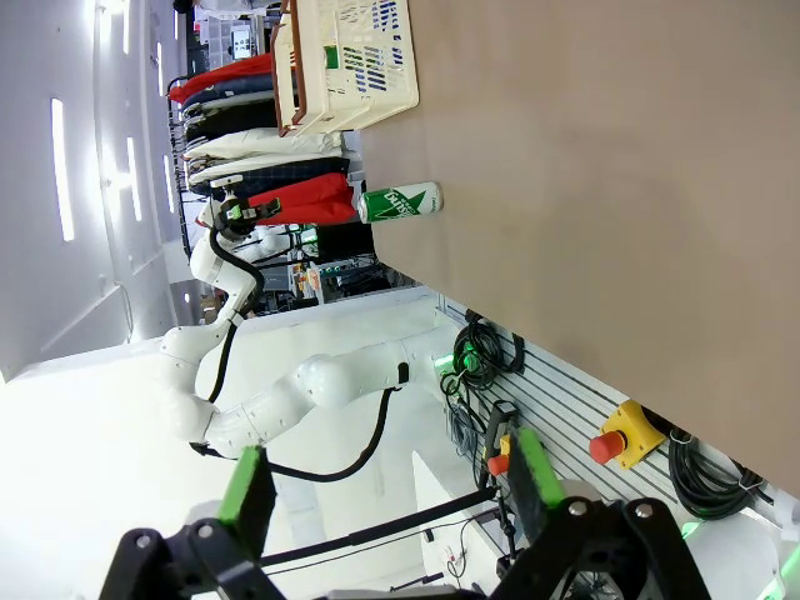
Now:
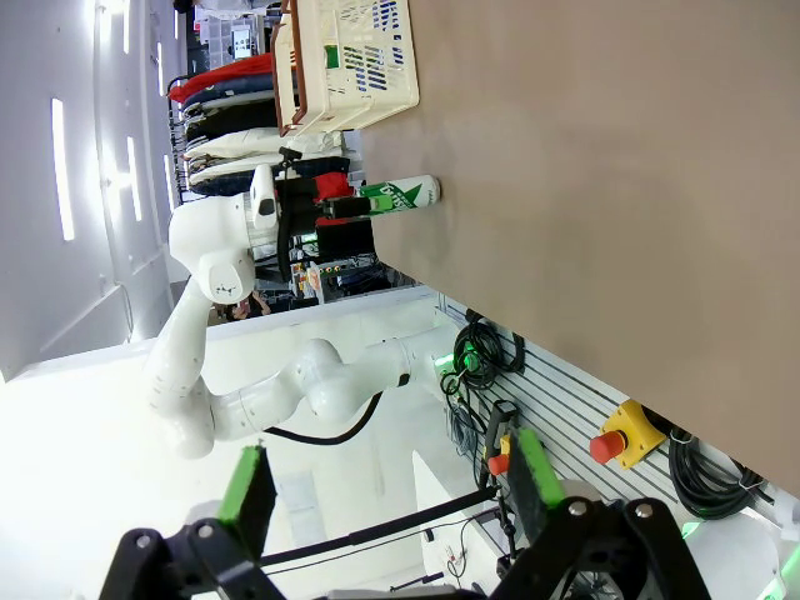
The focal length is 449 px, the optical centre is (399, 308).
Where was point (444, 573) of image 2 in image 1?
[444, 573]
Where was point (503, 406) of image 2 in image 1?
[502, 407]
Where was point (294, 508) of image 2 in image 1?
[294, 508]
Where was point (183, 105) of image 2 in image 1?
[182, 105]
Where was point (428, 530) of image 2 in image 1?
[428, 530]
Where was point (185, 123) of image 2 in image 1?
[185, 123]
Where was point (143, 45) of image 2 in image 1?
[142, 45]
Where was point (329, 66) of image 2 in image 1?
[329, 67]
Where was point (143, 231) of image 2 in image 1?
[142, 232]
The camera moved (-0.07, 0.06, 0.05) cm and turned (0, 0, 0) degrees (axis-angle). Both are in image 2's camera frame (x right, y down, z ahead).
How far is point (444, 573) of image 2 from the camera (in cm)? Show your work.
Same point in image 1: (444, 573)
Lens distortion: too large to triangulate
Depth by eye ≈ 124.1 cm
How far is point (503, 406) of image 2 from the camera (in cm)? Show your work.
Same point in image 1: (502, 407)
Lens distortion: small
With the camera's turn undone = (502, 407) rotated by (0, 0, 0) degrees = (502, 407)
Shift in x = 502 - 503 = -1 px, too small to triangulate
Depth by eye ≈ 91.5 cm
